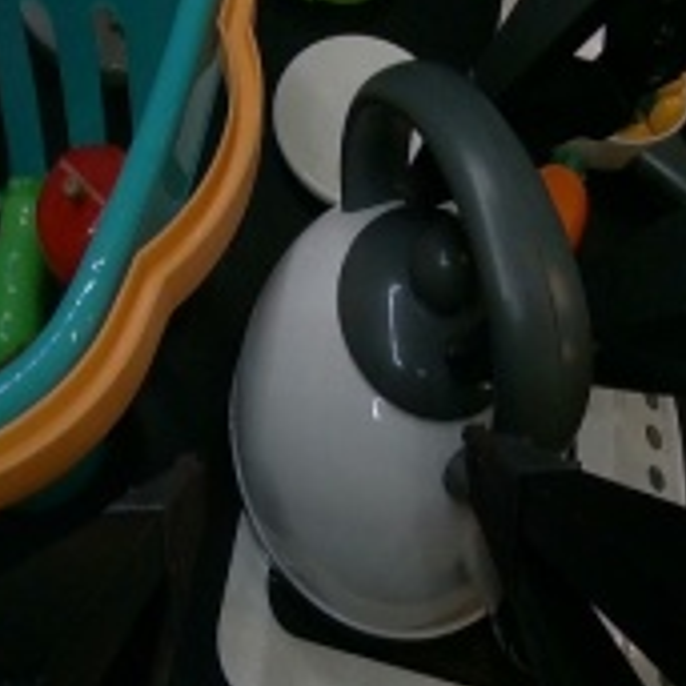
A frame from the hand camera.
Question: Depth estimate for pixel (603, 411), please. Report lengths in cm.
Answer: ~26.7 cm

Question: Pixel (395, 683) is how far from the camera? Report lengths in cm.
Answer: ~21.2 cm

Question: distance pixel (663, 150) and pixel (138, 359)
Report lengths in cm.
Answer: ~30.6 cm

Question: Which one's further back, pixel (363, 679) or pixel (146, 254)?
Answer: pixel (363, 679)

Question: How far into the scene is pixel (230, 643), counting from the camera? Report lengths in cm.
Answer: ~21.1 cm

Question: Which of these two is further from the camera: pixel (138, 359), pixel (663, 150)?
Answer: pixel (663, 150)

